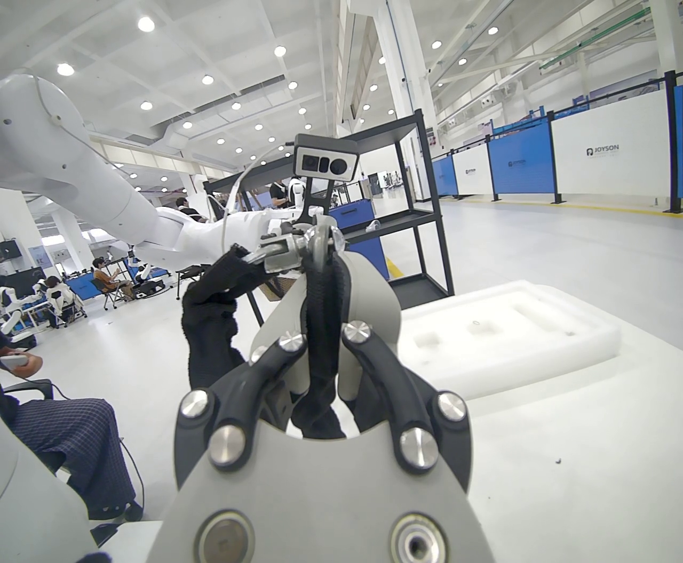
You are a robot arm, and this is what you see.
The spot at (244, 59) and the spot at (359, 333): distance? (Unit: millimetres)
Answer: 5657 millimetres
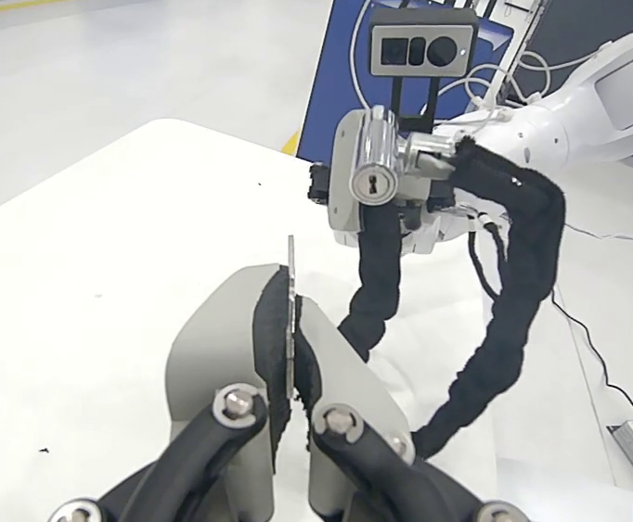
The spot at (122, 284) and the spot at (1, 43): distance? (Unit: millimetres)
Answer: 3006 millimetres
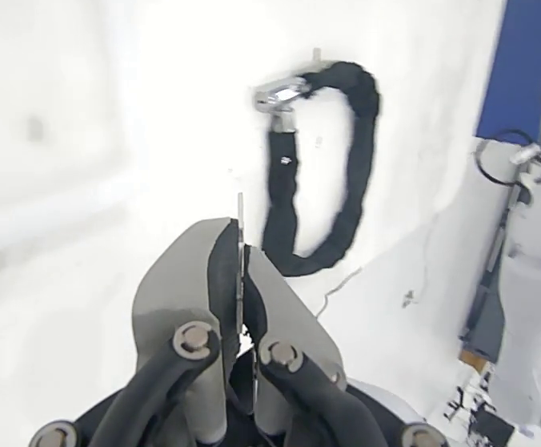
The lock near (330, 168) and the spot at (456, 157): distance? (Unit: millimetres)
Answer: 425 millimetres
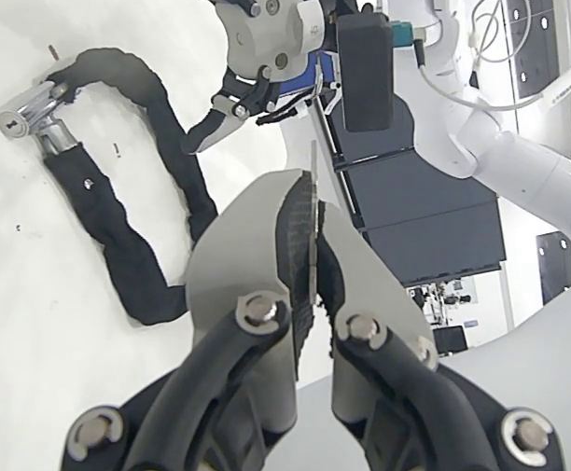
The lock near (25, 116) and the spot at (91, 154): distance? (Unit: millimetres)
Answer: 70 millimetres
